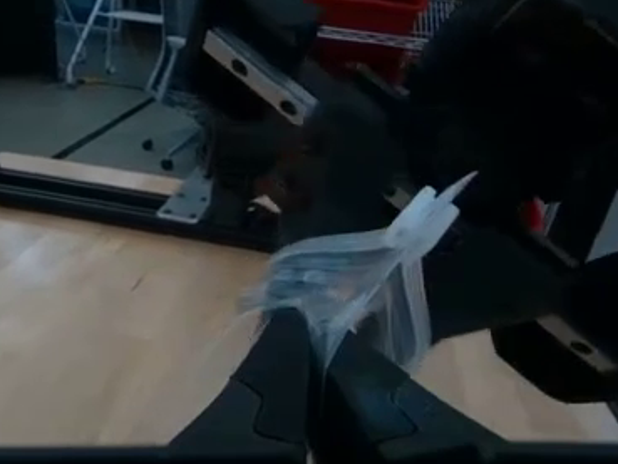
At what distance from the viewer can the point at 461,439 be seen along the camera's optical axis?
5.9 centimetres

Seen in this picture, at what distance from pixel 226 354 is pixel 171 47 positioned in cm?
274.8

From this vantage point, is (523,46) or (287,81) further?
(287,81)

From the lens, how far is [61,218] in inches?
24.10

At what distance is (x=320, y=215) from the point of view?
0.152 m

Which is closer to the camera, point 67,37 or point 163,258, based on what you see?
point 163,258

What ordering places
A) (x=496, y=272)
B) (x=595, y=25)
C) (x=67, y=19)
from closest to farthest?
(x=595, y=25)
(x=496, y=272)
(x=67, y=19)

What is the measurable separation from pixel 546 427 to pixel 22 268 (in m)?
0.480

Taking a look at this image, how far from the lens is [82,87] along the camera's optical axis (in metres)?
4.373

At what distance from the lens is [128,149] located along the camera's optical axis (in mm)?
3154

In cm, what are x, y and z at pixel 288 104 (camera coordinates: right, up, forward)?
(-0.7, 4.1, 17.5)

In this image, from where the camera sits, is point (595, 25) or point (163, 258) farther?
point (163, 258)

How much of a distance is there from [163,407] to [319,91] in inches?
11.25

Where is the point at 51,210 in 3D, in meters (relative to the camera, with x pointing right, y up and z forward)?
(-0.305, 0.026, 0.614)

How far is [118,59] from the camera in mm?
4709

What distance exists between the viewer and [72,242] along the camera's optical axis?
0.568m

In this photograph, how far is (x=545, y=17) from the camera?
0.129 m

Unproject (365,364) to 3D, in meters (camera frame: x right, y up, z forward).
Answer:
(0.008, -0.019, 0.080)

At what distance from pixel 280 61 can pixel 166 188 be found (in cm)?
59.9

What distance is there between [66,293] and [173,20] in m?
2.737

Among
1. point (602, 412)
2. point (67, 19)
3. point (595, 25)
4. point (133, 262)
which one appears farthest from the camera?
point (67, 19)

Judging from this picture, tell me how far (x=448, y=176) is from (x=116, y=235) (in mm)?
502

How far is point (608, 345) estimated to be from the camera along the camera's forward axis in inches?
6.61
